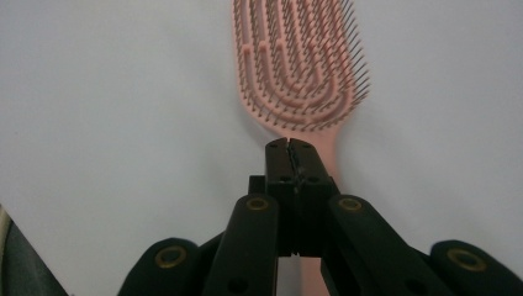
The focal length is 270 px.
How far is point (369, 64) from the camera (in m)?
0.172
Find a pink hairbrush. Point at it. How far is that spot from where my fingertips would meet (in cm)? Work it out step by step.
Where the fingertips would meet: pixel (282, 163), depth ≈ 11.2 cm
Pink hairbrush: pixel (300, 68), depth ≈ 15.8 cm
Forward = object depth - fingertip depth = 15.8 - 11.2 = 4.6 cm
Right of the fingertips ≈ 1.4 cm
Down from the fingertips ≈ -5.3 cm
Total distance = √(forward² + right² + down²) = √(4.6² + 1.4² + (-5.3)²) = 7.2 cm
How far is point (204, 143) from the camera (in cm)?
15.3
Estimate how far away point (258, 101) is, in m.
0.151
